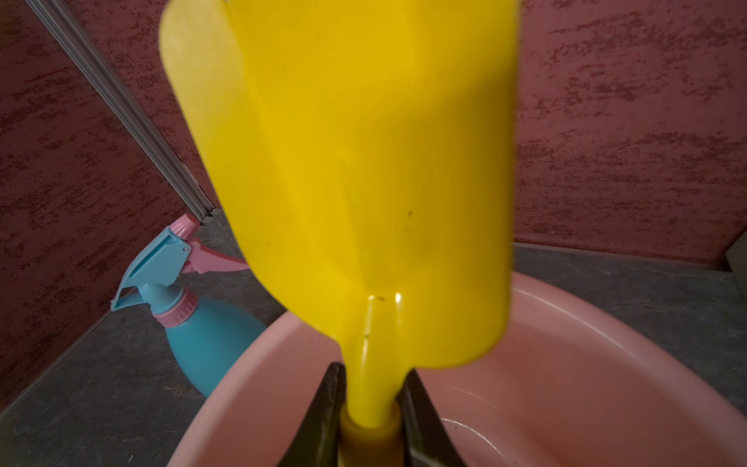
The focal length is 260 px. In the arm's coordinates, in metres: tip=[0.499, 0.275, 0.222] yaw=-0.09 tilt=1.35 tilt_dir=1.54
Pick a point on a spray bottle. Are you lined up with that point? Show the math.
Spray bottle: at (211, 329)
Going straight down, the gripper lands at: (370, 378)
Error right in the picture ≈ -0.167 m
Error up in the picture ≈ 0.085 m
Picture right, in the arm's axes = (cos(yaw), sin(yaw)) = (cos(-0.09), sin(-0.09)) = (0.996, -0.090)
Picture up, in the arm's axes = (-sin(yaw), cos(yaw)) = (0.090, 0.996)
Move = error right × picture right + error up × picture up = -0.167 × (0.996, -0.090) + 0.085 × (0.090, 0.996) = (-0.159, 0.100) m
New position = tip + move = (0.499, 0.275) + (-0.159, 0.100) = (0.340, 0.375) m
Distance to move = √((-0.159)² + 0.100²) = 0.188 m
Lined up (within 0.02 m)? 0.188 ≥ 0.02, so no
